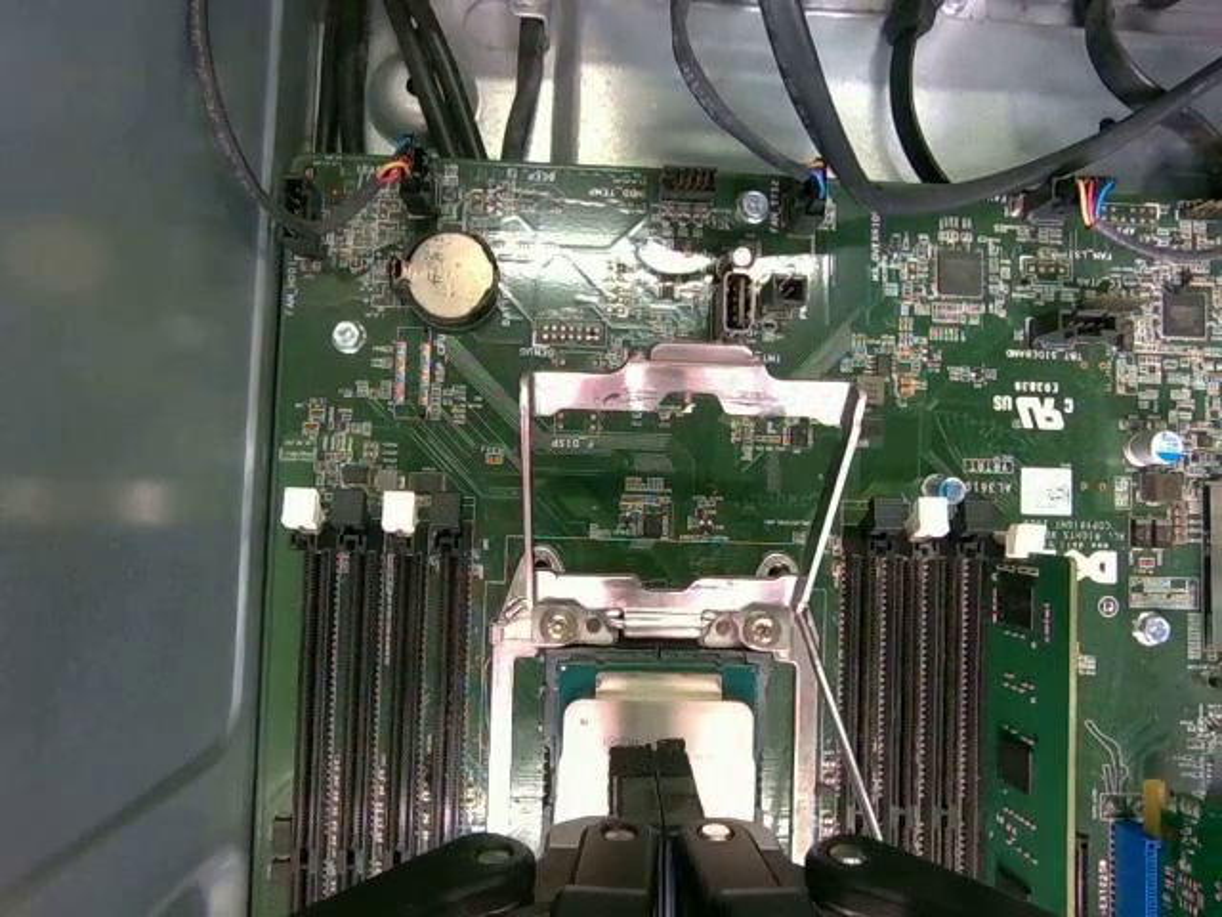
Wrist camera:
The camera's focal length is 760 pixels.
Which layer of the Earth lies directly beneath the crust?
The mantle
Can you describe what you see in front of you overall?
I'm looking down at a green circuit board inside a metal case, with black cables running along the top. A metal bracket is raised above a silver processor in the middle, and there are long memory slots on both sides. My black gripper is at the bottom, in front of the processor.
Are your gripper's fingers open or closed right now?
Closed
For a 2.1 in opening, is the round shiny coin battery at (445, 279) narrow enough? Return JSON.
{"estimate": true}
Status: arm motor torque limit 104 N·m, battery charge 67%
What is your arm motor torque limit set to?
104 N·m
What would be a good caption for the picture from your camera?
A black gripper reaches over a processor on a green computer motherboard.
